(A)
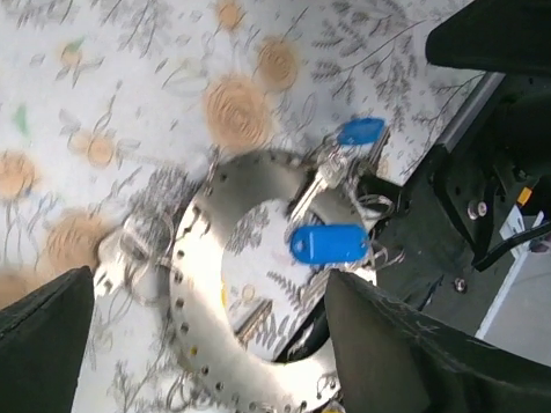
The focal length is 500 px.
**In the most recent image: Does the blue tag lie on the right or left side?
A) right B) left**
A

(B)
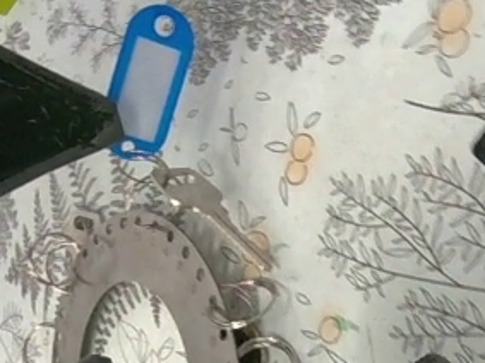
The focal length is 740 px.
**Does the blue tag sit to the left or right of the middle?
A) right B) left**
B

